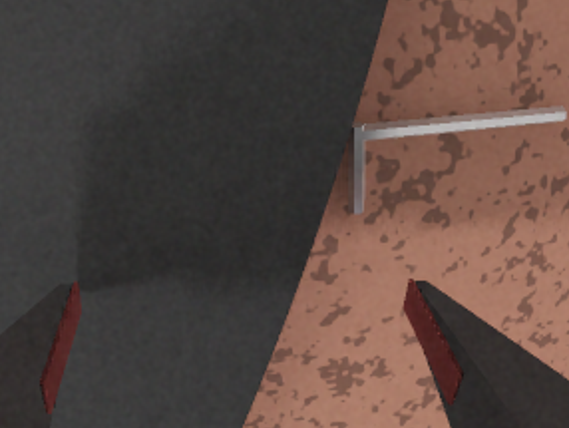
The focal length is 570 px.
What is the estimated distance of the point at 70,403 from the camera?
0.143m

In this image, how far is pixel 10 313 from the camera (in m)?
0.128

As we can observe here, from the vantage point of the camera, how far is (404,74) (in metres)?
0.134

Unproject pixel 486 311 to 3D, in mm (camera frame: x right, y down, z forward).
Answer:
(64, 32, 172)

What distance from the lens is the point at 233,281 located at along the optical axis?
129 mm

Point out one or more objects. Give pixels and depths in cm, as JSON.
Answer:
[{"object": "hex key", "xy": [430, 128], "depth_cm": 13.7}, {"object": "box", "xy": [164, 54], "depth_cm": 10.4}]

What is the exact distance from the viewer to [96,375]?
0.139 metres

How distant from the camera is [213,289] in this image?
130 millimetres

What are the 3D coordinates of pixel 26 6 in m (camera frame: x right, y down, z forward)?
(-0.049, -0.040, 0.096)

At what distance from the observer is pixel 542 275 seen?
16.9 centimetres

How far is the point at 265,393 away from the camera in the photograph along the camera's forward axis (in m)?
0.176
